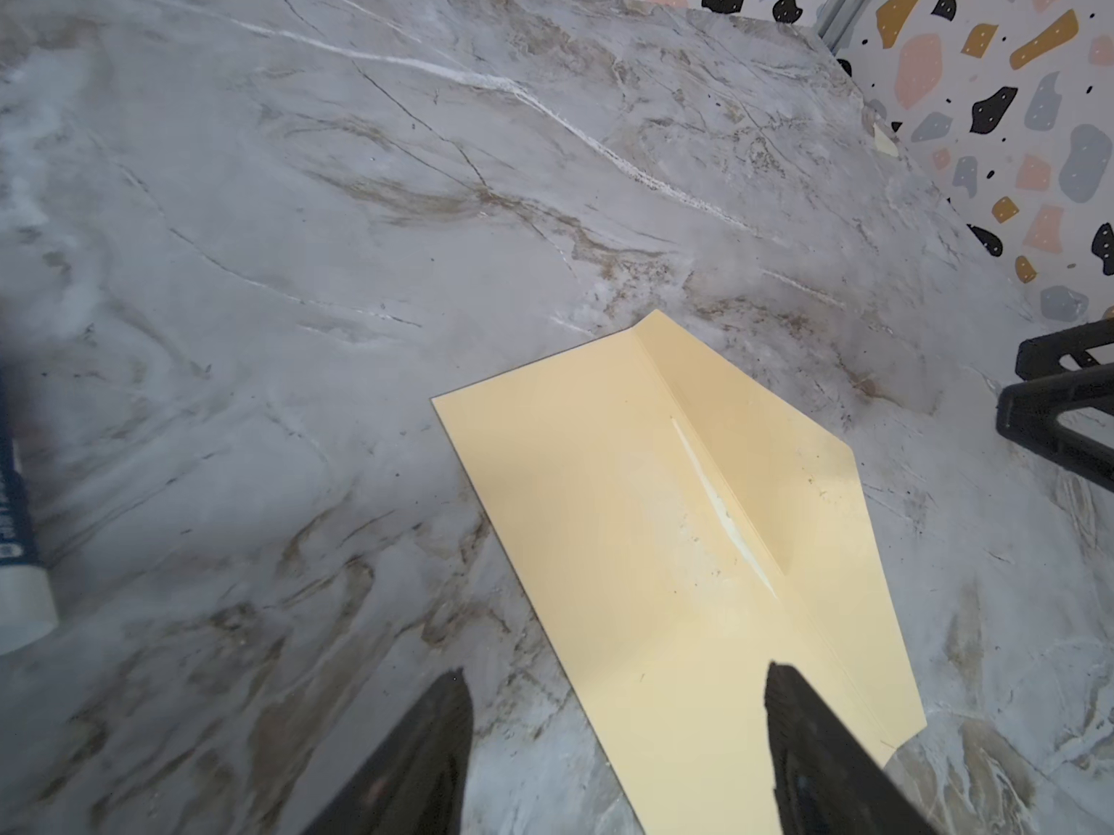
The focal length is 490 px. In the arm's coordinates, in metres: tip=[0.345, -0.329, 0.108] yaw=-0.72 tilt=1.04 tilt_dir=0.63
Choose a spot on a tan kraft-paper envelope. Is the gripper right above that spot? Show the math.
Tan kraft-paper envelope: pixel (676, 506)
Going straight down, the gripper lands at: (522, 720)
Gap right in the image ~ 0.063 m
Gap up in the image ~ 0.080 m
Image right, in the arm's axes = (cos(yaw), sin(yaw)) = (cos(-0.72), sin(-0.72)) = (0.752, -0.659)
Image up, in the arm's axes = (-sin(yaw), cos(yaw)) = (0.659, 0.752)
Move = gap right * image right + gap up * image up = 0.063 * (0.752, -0.659) + 0.080 * (0.659, 0.752) = (0.100, 0.019) m
Goal = tip + move = (0.345, -0.329) + (0.100, 0.019) = (0.445, -0.310) m
Length of the move = sqrt(0.100**2 + 0.019**2) = 0.102 m
Lined up (within 0.02 m)? 0.102 >= 0.02, so no
